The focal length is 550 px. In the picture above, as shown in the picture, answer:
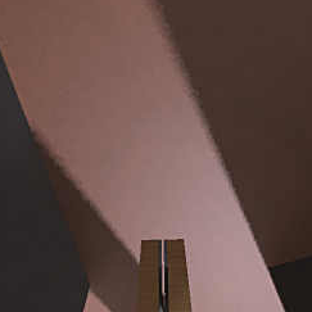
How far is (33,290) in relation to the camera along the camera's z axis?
2.295 ft

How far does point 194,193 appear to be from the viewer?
3.027 ft

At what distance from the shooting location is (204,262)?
0.954 meters

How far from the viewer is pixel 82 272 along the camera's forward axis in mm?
943

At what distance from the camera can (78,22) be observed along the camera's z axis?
857mm

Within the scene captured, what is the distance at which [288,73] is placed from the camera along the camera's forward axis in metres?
0.872

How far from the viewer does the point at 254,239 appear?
3.092 ft

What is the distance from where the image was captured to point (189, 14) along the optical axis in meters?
0.852
